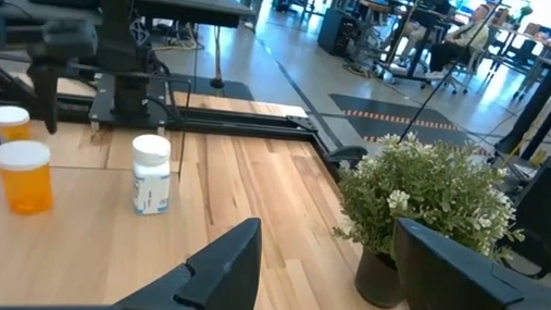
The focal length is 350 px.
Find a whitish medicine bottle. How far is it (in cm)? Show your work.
Location: (150, 146)
Edge pixels: (151, 135), (151, 213)
Size in the image = 213 - 135 = 78 px
Physical size ≈ 9.1 cm
Depth = focal length · physical size / size in the image = 350 · 9.1 / 78 = 40.8 cm
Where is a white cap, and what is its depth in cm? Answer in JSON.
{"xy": [22, 156], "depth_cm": 34.3}
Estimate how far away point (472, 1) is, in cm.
450.8
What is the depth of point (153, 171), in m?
0.38
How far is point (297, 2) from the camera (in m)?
5.28
